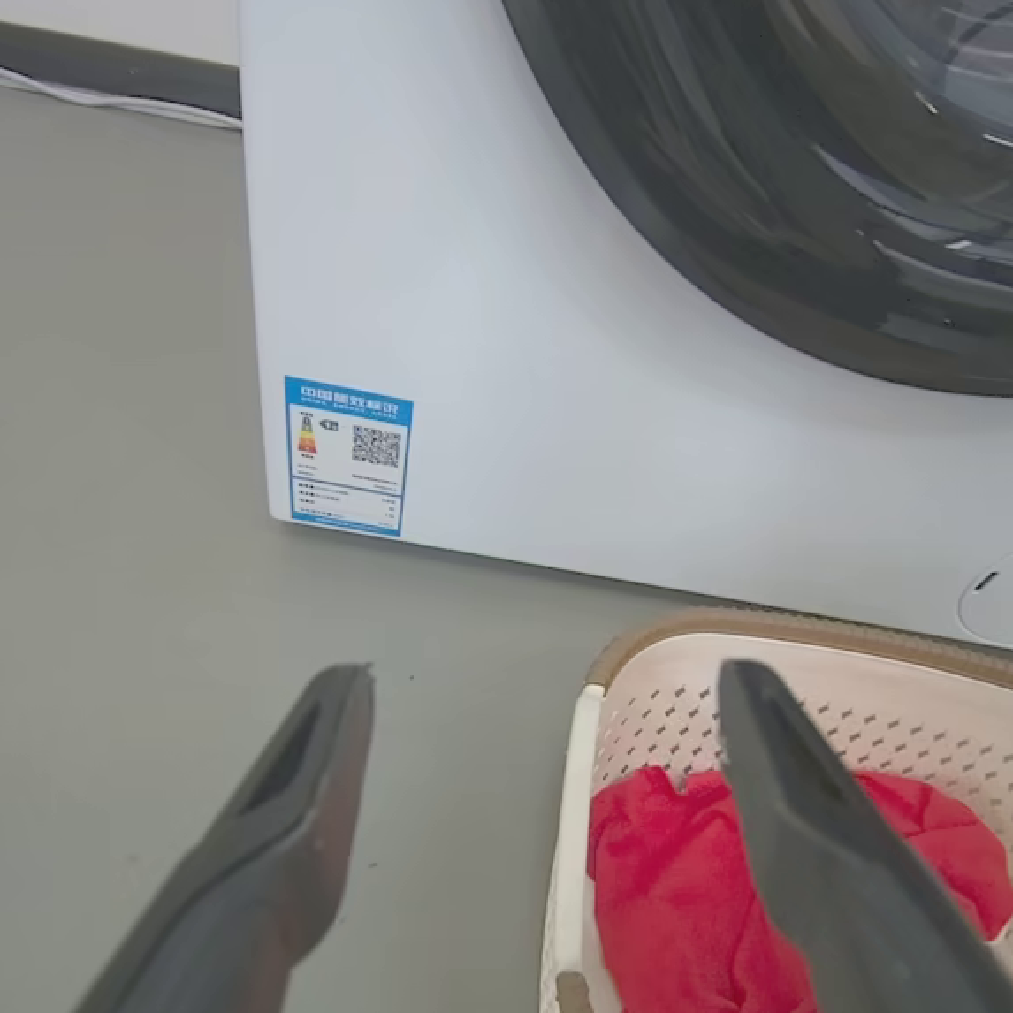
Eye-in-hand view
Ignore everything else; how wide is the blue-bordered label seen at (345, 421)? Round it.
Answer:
0.08 m
